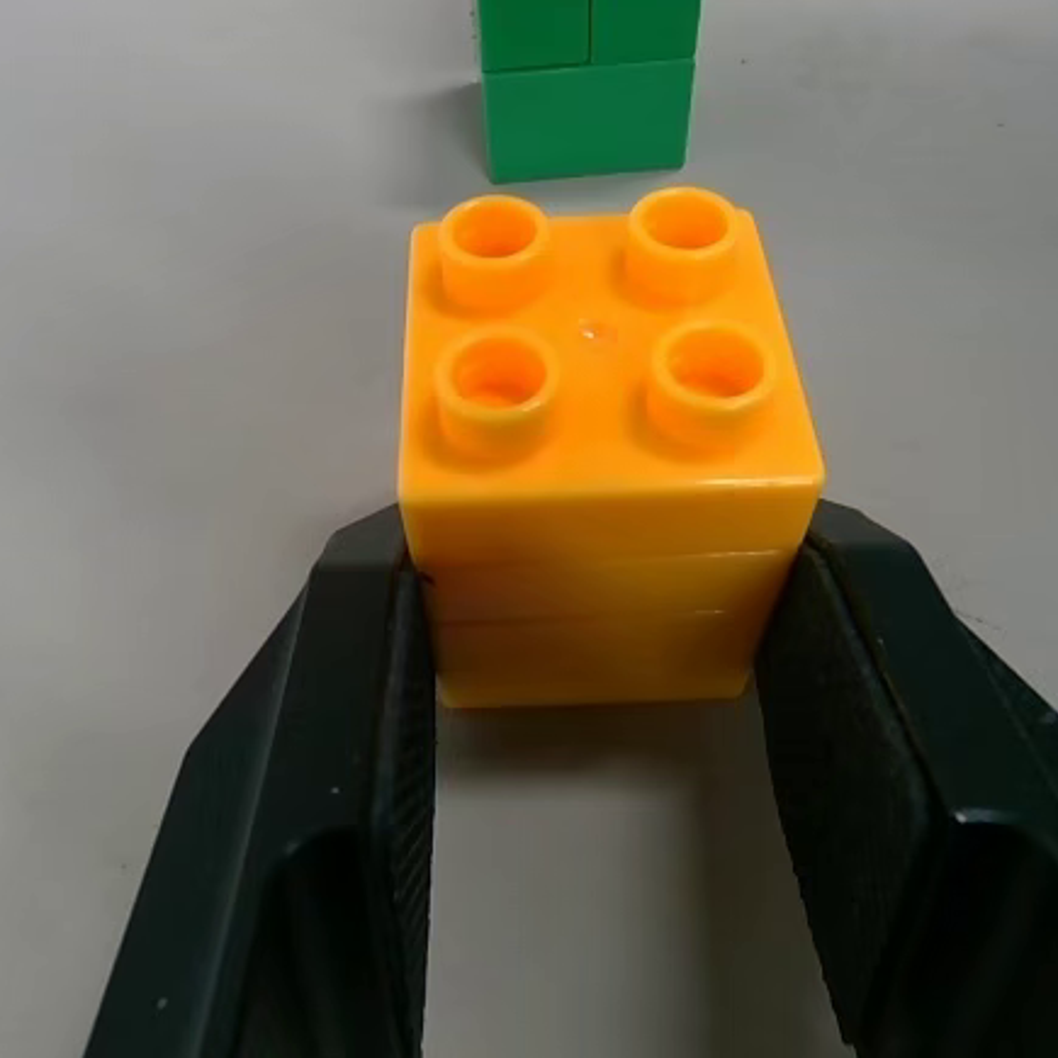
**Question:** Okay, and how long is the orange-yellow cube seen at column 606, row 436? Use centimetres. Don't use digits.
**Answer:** five centimetres

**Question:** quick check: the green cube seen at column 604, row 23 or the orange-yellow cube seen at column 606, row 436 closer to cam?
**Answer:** the orange-yellow cube

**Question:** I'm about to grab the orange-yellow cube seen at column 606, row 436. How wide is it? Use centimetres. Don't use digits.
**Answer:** three centimetres

